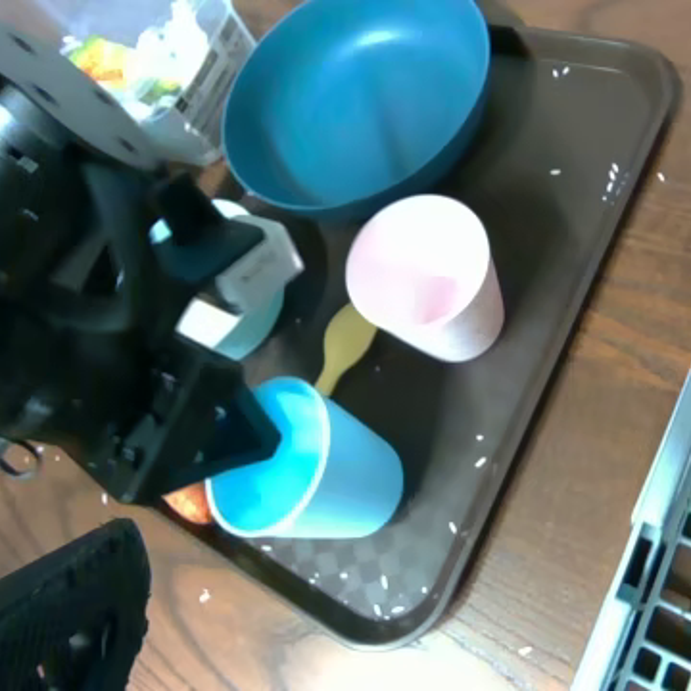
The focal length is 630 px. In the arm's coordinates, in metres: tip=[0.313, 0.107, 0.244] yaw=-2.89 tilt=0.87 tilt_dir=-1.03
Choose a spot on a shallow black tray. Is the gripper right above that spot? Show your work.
Shallow black tray: at (574, 121)
Going straight down, the gripper lands at: (597, 593)
Error right in the picture ≈ 0.011 m, after correcting for the viewing angle (in raw pixels, the point is left of the landing spot)
Error up in the picture ≈ 0.292 m
Picture right, in the arm's axes = (cos(yaw), sin(yaw)) = (cos(-2.89), sin(-2.89)) = (-0.969, -0.249)
Picture up, in the arm's axes = (-sin(yaw), cos(yaw)) = (0.249, -0.969)
Move = error right × picture right + error up × picture up = 0.011 × (-0.969, -0.249) + 0.292 × (0.249, -0.969) = (0.062, -0.286) m
Target = tip + move = (0.313, 0.107) + (0.062, -0.286) = (0.375, -0.179) m
Distance to move = √(0.062² + (-0.286)²) = 0.293 m
Lined up (within 0.02 m)? 0.293 ≥ 0.02, so no
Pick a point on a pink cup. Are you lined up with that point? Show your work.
Pink cup: at (421, 271)
Going straight down, the gripper lands at: (597, 593)
Error right in the picture ≈ -0.079 m
Error up in the picture ≈ 0.169 m
Picture right, in the arm's axes = (cos(yaw), sin(yaw)) = (cos(-2.89), sin(-2.89)) = (-0.969, -0.249)
Picture up, in the arm's axes = (-sin(yaw), cos(yaw)) = (0.249, -0.969)
Move = error right × picture right + error up × picture up = -0.079 × (-0.969, -0.249) + 0.169 × (0.249, -0.969) = (0.119, -0.144) m
Target = tip + move = (0.313, 0.107) + (0.119, -0.144) = (0.432, -0.037) m
Distance to move = √(0.119² + (-0.144)²) = 0.187 m
Lined up (within 0.02 m)? 0.187 ≥ 0.02, so no
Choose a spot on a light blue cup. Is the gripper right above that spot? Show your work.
Light blue cup: at (319, 492)
Going straight down, the gripper lands at: (597, 593)
Error right in the picture ≈ -0.105 m
Error up in the picture ≈ 0.038 m
Picture right, in the arm's axes = (cos(yaw), sin(yaw)) = (cos(-2.89), sin(-2.89)) = (-0.969, -0.249)
Picture up, in the arm's axes = (-sin(yaw), cos(yaw)) = (0.249, -0.969)
Move = error right × picture right + error up × picture up = -0.105 × (-0.969, -0.249) + 0.038 × (0.249, -0.969) = (0.111, -0.011) m
Target = tip + move = (0.313, 0.107) + (0.111, -0.011) = (0.424, 0.096) m
Distance to move = √(0.111² + (-0.011)²) = 0.112 m
Lined up (within 0.02 m)? 0.112 ≥ 0.02, so no
